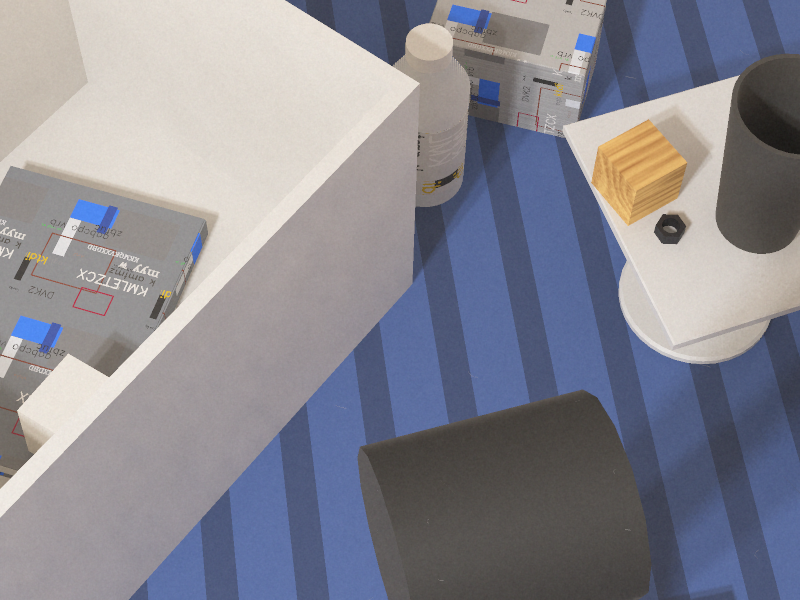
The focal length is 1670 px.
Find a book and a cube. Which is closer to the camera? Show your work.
Book: at (80, 284), depth ≈ 110.7 cm
Cube: at (638, 172), depth ≈ 98.9 cm
Comparison: 98.9 < 110.7
Answer: cube
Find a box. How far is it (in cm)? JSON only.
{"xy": [525, 57], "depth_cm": 114.1}
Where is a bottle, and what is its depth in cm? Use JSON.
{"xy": [437, 112], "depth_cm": 107.8}
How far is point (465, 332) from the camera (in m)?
1.116
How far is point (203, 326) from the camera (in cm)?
88.3
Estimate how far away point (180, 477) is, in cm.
97.7
